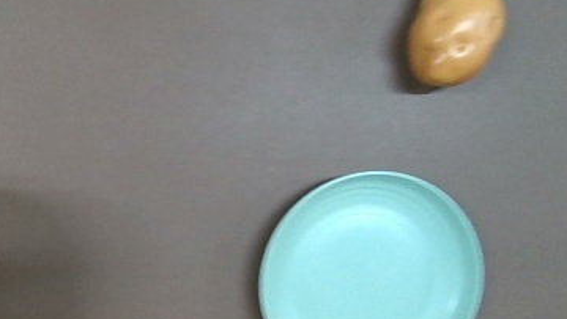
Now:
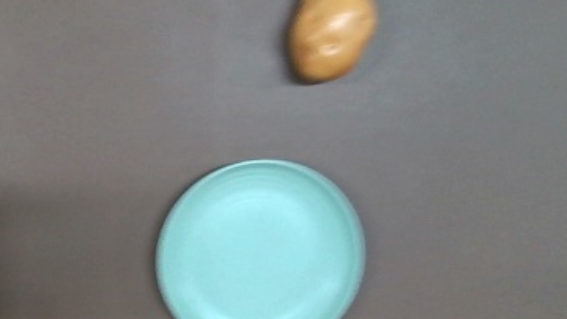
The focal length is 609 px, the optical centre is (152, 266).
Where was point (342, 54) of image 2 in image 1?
[471, 56]
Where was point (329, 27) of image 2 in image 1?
[460, 27]
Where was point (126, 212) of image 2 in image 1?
[222, 229]
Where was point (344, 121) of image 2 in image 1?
[460, 132]
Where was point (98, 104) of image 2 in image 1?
[195, 109]
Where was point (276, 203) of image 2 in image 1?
[388, 220]
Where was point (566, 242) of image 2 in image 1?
out of view
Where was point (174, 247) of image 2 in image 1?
[277, 267]
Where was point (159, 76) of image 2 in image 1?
[264, 80]
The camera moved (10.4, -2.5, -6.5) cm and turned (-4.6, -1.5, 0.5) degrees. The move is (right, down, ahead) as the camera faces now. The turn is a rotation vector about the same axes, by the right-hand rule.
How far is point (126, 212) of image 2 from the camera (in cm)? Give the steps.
Same point in image 1: (222, 229)
Lens distortion: small
With the camera's turn undone = (222, 229) rotated by (4.6, 1.5, -0.5) degrees = (238, 179)
Parallax in x = 238 - 126 = 112 px
Pixels from centre = 238 - 152 = 86 px
Depth = (focal length × move right - pixels from centre × move ahead) / parallax = (609 × 10.4 - 86 × (-6.5)) / 112 = (6333.6 - (-559)) / 112 = 6892.6 / 112 = 61.5 cm
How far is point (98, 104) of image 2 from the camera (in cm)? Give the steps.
Same point in image 1: (195, 109)
Lens distortion: small
With the camera's turn undone = (195, 109) rotated by (4.6, 1.5, -0.5) degrees = (211, 55)
Parallax in x = 211 - 98 = 113 px
Pixels from centre = 211 - 152 = 59 px
Depth = (focal length × move right - pixels from centre × move ahead) / parallax = (609 × 10.4 - 59 × (-6.5)) / 113 = (6333.6 - (-383.5)) / 113 = 6717.1 / 113 = 59.4 cm
